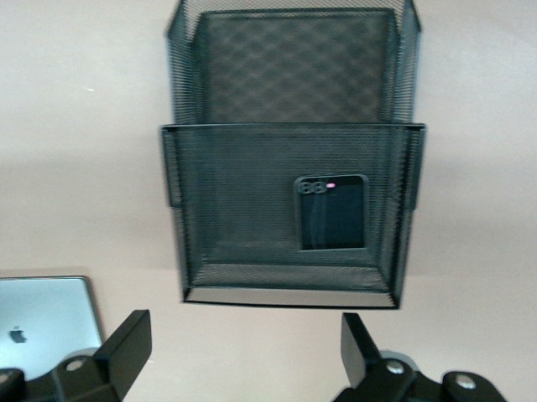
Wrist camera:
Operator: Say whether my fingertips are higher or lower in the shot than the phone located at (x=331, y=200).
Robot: Lower.
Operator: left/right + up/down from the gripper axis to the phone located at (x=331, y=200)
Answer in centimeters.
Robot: Right 7.4 cm, up 4.2 cm.
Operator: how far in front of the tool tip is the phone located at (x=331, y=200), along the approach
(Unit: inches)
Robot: Approximately 6.8 in.
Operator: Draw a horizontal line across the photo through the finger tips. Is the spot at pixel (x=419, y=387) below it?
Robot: Yes.
